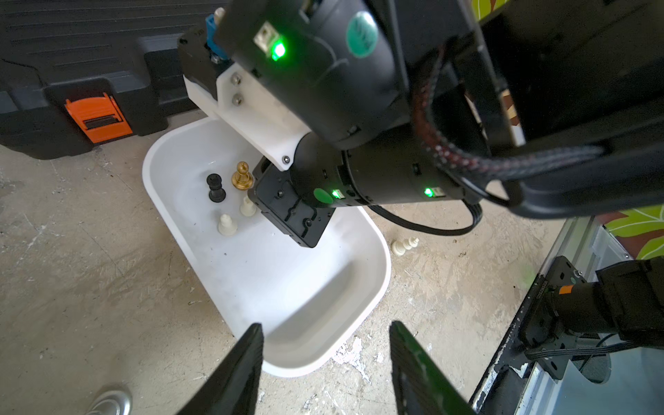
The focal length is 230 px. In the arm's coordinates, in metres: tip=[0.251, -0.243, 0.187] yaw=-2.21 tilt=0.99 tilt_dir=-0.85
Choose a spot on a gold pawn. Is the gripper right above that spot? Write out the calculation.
Gold pawn: pixel (243, 179)
Where the gripper would land: (279, 334)
Gap right in the image: about -0.061 m
Gap up in the image: about 0.156 m
Image right, in the arm's axes = (cos(yaw), sin(yaw)) = (cos(-2.21), sin(-2.21)) = (-0.597, -0.803)
Image up, in the arm's axes = (-sin(yaw), cos(yaw)) = (0.803, -0.597)
Move = gap right * image right + gap up * image up = -0.061 * (-0.597, -0.803) + 0.156 * (0.803, -0.597) = (0.162, -0.044) m
Target = tip + move = (0.251, -0.243) + (0.162, -0.044) = (0.413, -0.287) m
Distance to move = sqrt(0.162^2 + (-0.044)^2) = 0.168 m
Lined up (within 0.02 m)? 0.168 >= 0.02, so no
